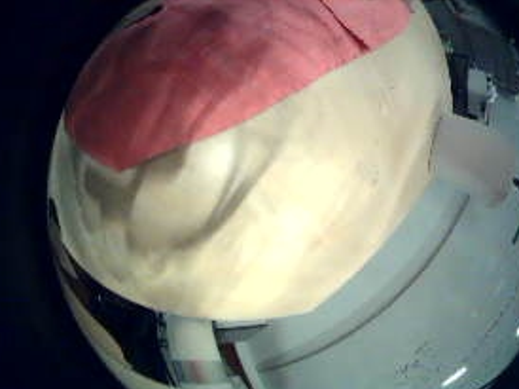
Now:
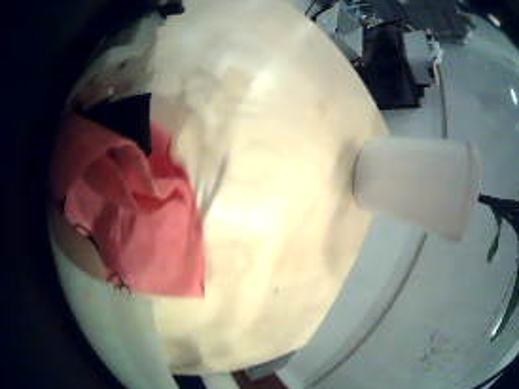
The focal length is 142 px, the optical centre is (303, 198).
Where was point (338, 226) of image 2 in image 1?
[418, 163]
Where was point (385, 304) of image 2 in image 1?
[384, 301]
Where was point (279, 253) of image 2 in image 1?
[398, 137]
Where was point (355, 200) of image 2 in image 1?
[430, 151]
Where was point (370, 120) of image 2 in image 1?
[448, 102]
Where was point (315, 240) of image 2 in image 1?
[410, 156]
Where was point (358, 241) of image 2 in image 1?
[412, 202]
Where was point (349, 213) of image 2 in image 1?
[425, 159]
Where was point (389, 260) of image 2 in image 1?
[402, 257]
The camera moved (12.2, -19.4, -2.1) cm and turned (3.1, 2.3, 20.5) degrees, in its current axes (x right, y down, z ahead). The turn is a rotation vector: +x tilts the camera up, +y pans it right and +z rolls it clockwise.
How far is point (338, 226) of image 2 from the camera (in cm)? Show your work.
In image 1: (418, 163)
Lens distortion: too large to triangulate
Depth by eye ≈ 27.3 cm
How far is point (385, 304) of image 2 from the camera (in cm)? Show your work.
In image 1: (384, 301)
Lens distortion: too large to triangulate
Depth by eye ≈ 60.1 cm
